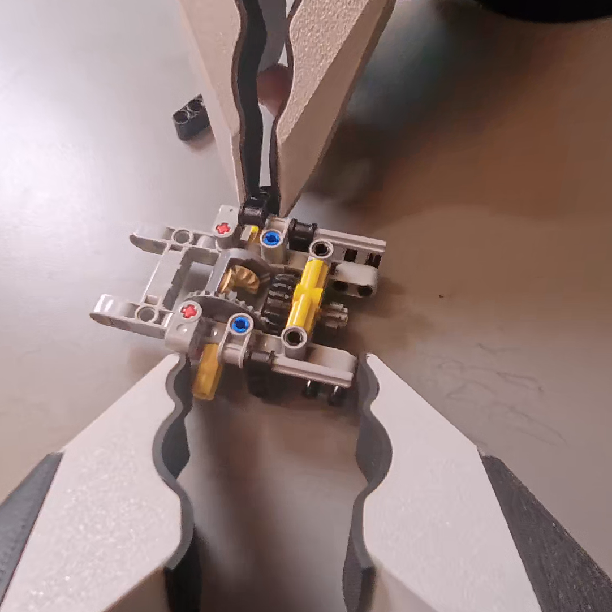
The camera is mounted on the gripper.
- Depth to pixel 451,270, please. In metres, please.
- Roughly 0.176 metres from the viewpoint.
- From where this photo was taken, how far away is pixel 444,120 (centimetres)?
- That's 21.0 centimetres.
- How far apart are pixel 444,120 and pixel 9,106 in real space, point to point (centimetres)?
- It's about 18.5 centimetres.
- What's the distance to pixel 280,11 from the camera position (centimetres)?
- I'd say 18.9 centimetres.
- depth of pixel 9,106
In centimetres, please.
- 21.1 centimetres from the camera.
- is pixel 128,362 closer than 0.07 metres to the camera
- no
